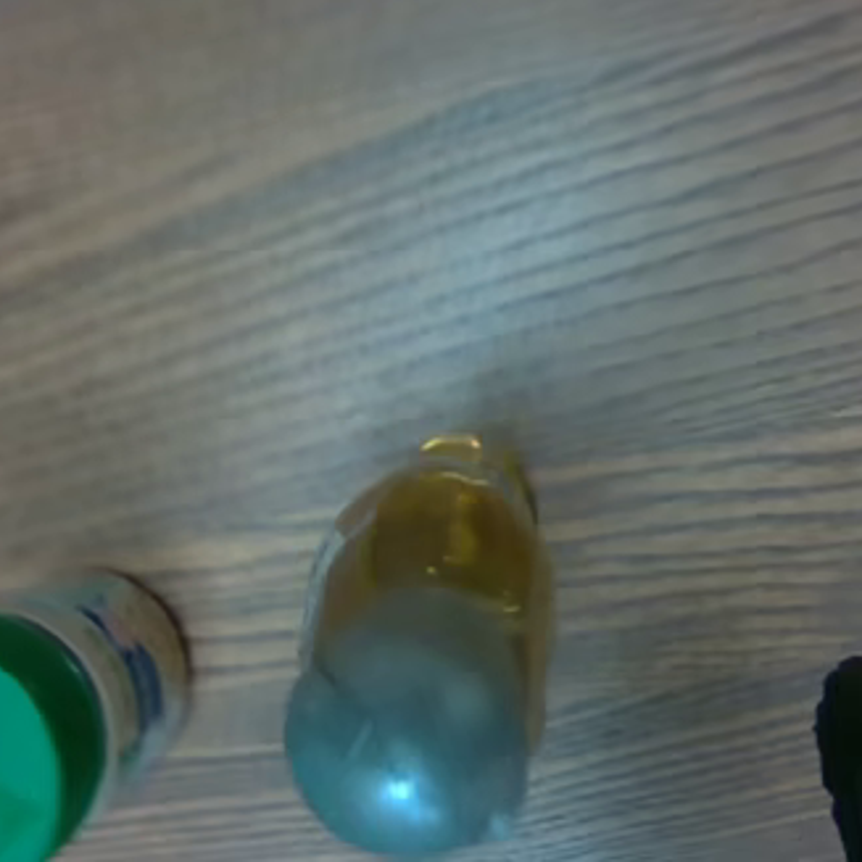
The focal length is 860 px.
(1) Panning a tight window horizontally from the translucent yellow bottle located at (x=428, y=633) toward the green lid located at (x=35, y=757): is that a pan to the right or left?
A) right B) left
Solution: B
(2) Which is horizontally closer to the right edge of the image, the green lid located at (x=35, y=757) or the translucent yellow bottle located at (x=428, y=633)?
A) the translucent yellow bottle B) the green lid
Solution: A
